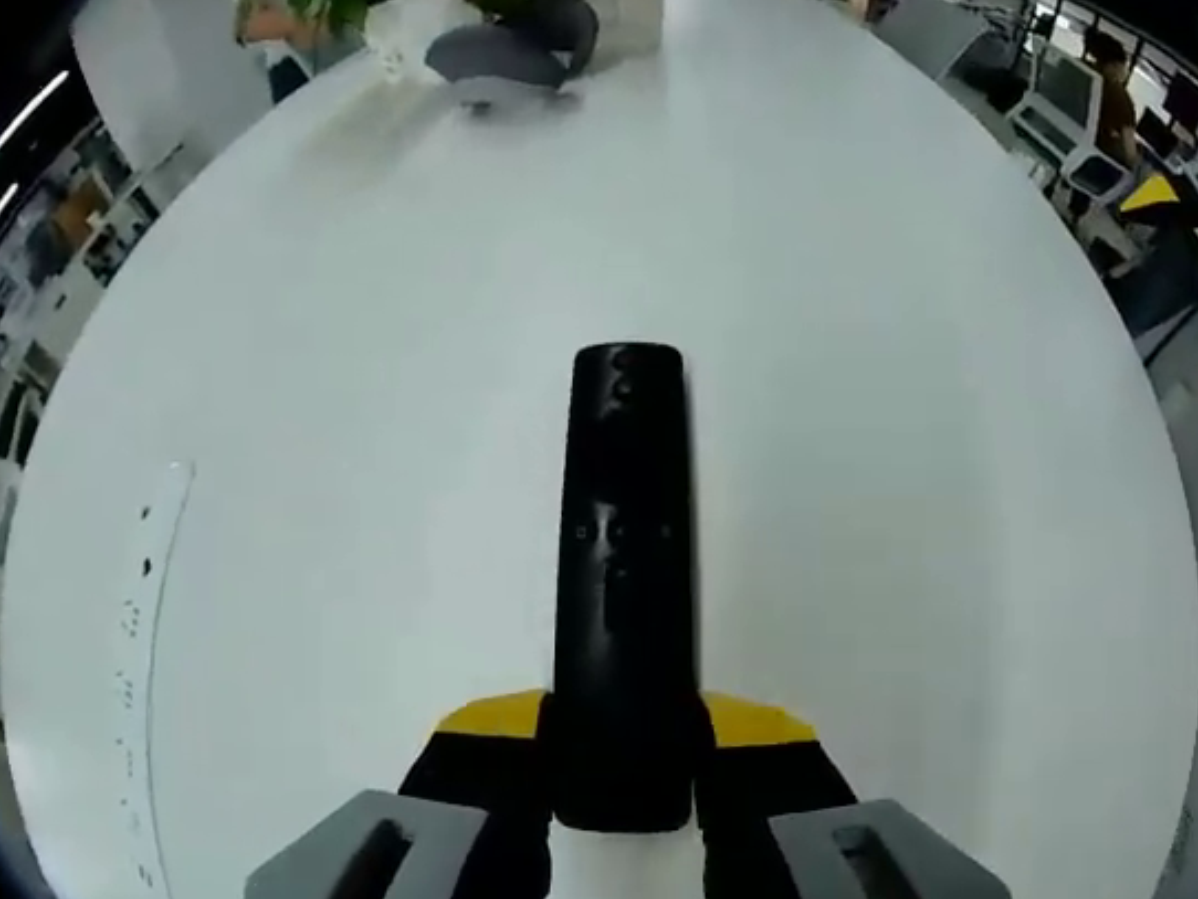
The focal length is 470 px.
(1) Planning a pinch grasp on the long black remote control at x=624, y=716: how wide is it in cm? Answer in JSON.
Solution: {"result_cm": 3.6}
